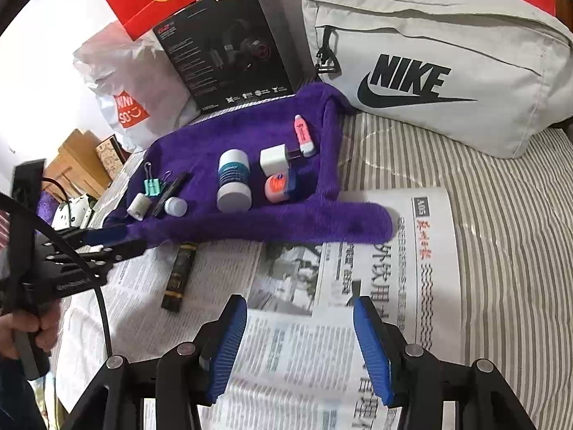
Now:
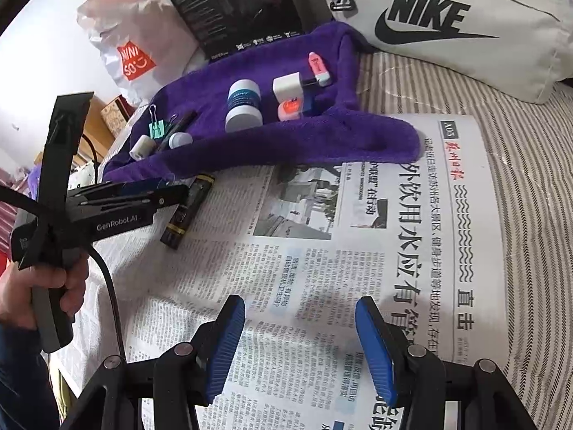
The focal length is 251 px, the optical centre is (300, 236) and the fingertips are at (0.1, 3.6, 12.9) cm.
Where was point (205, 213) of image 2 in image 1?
[201, 284]
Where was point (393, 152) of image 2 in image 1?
[368, 235]
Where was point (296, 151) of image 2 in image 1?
[282, 233]
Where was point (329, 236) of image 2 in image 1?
[310, 313]
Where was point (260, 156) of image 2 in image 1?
[250, 235]
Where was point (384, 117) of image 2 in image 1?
[361, 203]
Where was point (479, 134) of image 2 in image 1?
[450, 208]
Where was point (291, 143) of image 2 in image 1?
[277, 226]
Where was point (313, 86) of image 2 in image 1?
[298, 159]
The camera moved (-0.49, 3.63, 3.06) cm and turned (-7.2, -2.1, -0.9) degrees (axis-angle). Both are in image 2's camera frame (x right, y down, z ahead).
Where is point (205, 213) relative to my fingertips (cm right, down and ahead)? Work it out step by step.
Same point in image 1: (201, 284)
Lens distortion: too large to triangulate
Depth by eye ≈ 21.3 cm
Right of the camera ≈ -8.5 cm
Down from the camera ≈ -2.1 cm
Offset = (right, down, depth) - fingertips = (-8.5, -2.1, 21.3) - (0.1, 3.6, 12.9) = (-8.6, -5.7, 8.4) cm
Is that point where the fingertips would close? no
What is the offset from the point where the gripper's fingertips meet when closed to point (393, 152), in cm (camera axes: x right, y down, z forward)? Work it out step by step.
Same point in image 1: (368, 235)
Lens distortion: too large to triangulate
Depth by eye ≈ 16.7 cm
Right of the camera ≈ 6.7 cm
Down from the camera ≈ -6.2 cm
Offset = (right, down, depth) - fingertips = (6.7, -6.2, 16.7) - (0.1, 3.6, 12.9) = (6.6, -9.8, 3.8) cm
Is that point where the fingertips would close? no
